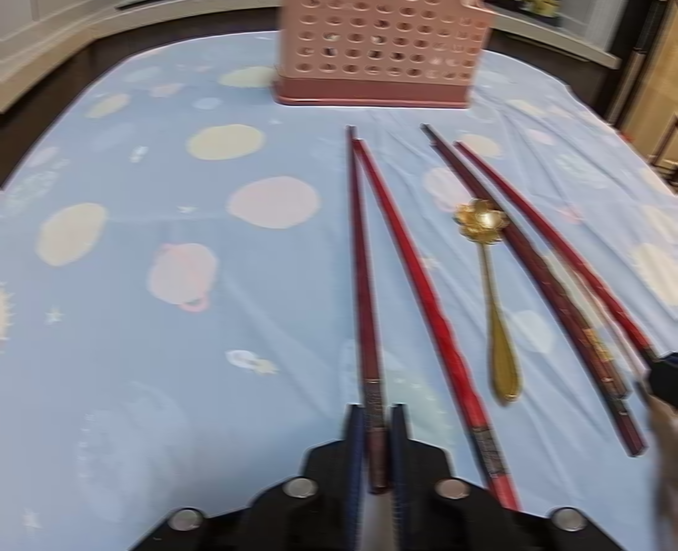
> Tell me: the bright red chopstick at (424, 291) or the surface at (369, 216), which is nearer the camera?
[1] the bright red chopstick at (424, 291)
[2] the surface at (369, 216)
[1]
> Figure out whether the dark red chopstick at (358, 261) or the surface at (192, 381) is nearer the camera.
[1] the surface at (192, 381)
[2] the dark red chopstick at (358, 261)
[1]
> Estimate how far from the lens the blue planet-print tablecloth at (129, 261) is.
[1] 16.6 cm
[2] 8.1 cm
[1]
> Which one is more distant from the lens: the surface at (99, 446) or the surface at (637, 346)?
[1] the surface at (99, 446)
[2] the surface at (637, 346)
[2]
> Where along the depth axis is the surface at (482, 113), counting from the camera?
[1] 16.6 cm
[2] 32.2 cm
[2]
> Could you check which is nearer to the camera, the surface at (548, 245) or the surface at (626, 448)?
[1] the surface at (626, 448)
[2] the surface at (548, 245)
[1]
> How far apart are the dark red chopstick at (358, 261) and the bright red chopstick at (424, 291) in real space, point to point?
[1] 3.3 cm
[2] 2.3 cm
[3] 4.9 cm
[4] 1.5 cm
[1]
